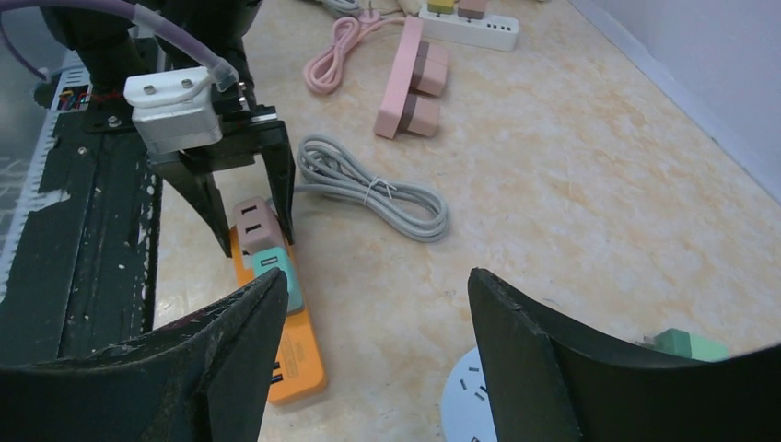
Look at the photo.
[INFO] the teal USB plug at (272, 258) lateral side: left
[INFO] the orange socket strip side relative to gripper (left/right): left
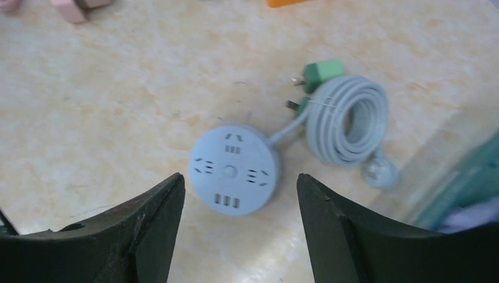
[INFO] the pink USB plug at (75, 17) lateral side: left
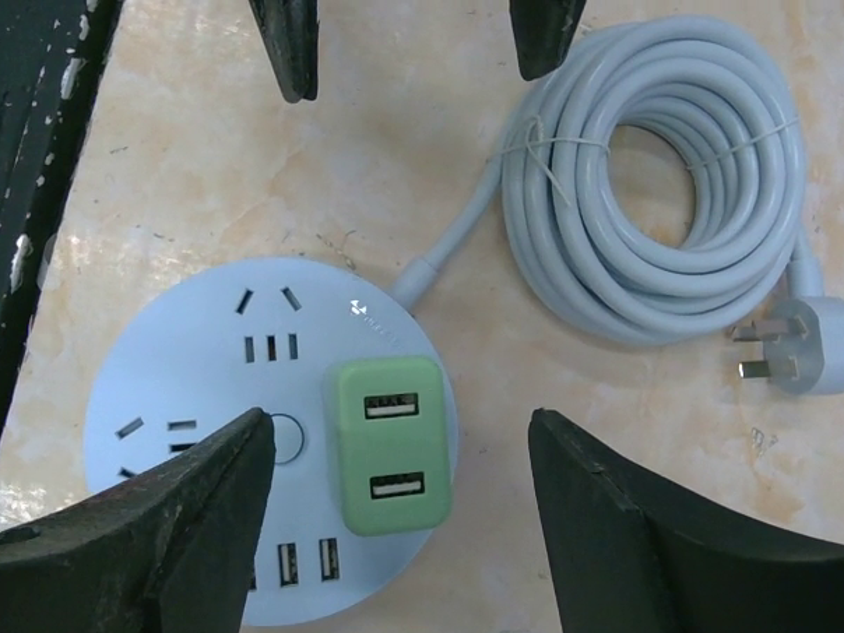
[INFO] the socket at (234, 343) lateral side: left
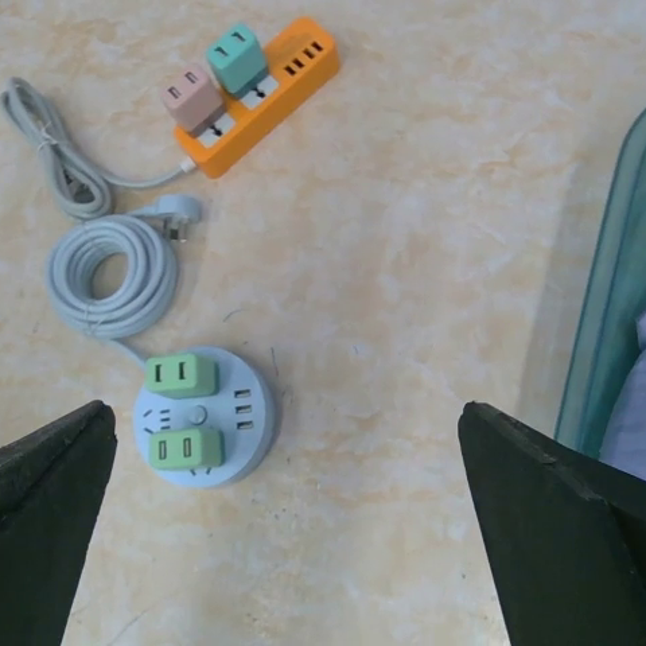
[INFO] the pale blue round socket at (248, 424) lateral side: left
